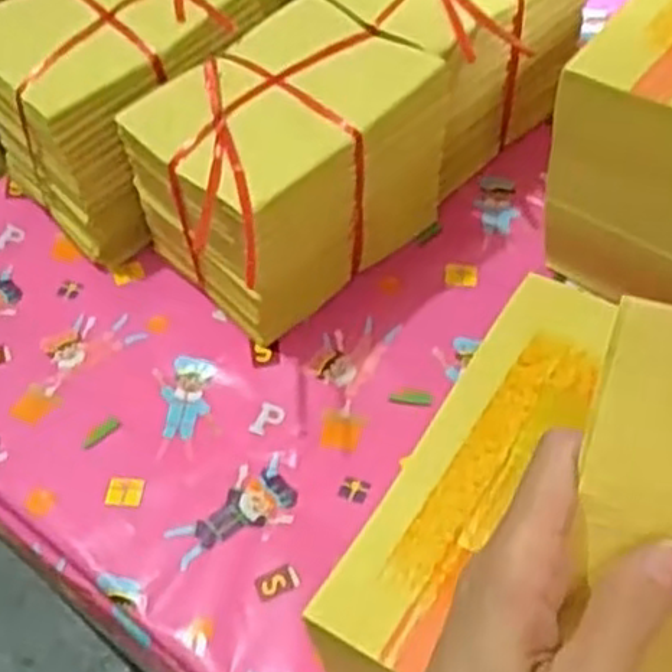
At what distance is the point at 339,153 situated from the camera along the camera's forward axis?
0.525 metres

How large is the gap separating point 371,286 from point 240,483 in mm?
162

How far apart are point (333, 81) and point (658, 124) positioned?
0.598ft

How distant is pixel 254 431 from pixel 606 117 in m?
0.266

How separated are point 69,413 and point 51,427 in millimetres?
14

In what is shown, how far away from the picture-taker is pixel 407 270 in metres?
0.631

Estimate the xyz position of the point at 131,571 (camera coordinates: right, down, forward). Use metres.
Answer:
(-0.112, 0.129, 0.512)

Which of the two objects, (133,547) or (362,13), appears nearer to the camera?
(133,547)

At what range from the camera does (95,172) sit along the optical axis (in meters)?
0.585

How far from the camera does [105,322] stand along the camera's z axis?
0.617 metres

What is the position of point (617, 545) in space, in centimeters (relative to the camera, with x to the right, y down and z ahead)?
(8.6, 6.4, 28.5)

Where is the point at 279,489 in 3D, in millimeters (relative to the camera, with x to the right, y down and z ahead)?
(-33, 88, 538)

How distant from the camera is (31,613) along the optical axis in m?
1.286

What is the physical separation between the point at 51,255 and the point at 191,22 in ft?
0.612

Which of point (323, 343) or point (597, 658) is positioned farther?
point (323, 343)

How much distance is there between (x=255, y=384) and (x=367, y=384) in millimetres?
69

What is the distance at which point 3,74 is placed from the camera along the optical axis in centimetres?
60.8

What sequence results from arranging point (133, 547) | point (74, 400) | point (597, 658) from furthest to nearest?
point (74, 400) > point (133, 547) > point (597, 658)

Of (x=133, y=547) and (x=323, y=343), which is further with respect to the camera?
(x=323, y=343)

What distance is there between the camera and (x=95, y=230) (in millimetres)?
620

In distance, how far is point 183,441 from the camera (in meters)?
0.562

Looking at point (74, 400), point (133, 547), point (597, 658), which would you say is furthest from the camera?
point (74, 400)

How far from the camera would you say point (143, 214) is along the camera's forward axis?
61.9 centimetres
